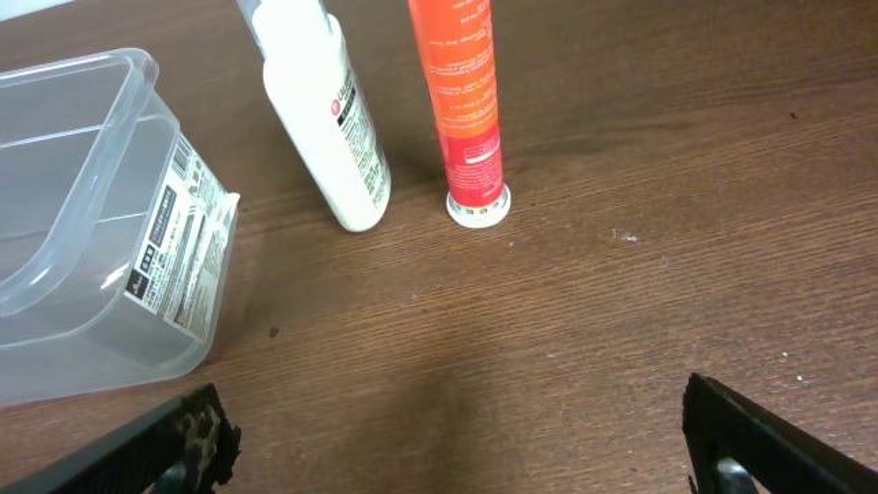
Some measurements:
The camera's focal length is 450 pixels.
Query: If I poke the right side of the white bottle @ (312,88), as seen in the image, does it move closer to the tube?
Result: no
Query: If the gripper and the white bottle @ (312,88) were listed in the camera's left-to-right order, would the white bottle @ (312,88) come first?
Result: yes
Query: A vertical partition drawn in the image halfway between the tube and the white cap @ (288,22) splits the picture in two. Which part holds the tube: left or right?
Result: right
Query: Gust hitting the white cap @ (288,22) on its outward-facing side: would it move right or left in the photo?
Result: right
